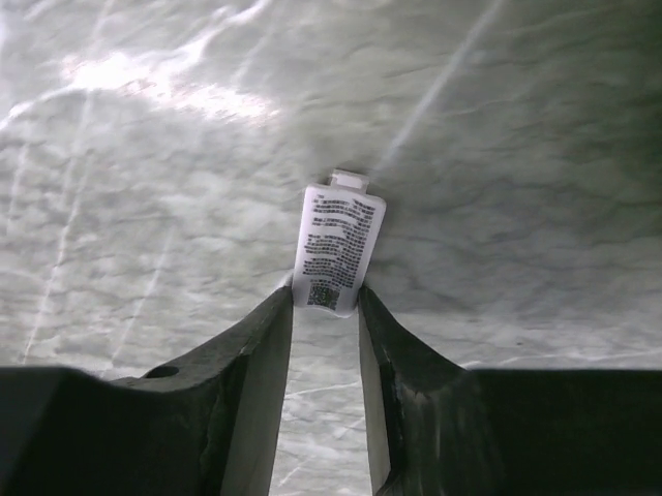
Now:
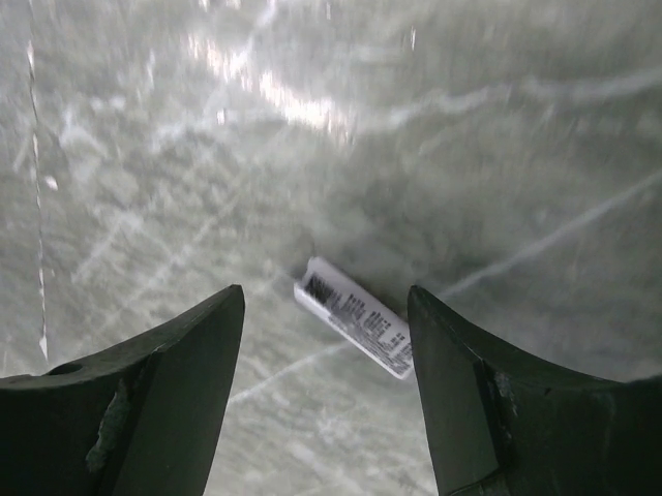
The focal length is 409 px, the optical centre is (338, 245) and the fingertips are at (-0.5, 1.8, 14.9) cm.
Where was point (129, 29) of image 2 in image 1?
out of view
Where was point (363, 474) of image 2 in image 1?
[333, 437]
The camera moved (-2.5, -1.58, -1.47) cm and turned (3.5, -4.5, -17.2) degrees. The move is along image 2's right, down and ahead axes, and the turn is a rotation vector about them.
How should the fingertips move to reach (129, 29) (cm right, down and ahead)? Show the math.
Same point in image 1: out of view, so can't triangulate
Depth ≈ 13.8 cm
Right of the camera = (x - centre x) * depth / focal length = (129 - 338) * 13.8 / 409 = -7.1 cm
Down from the camera = (y - centre y) * depth / focal length = (29 - 245) * 13.8 / 409 = -7.3 cm
From the fingertips = (right, down, depth) - fingertips = (-7.1, -7.3, 13.8) - (-0.5, 1.8, 14.9) = (-6.6, -9.1, -1.1) cm
Between the fingers? no
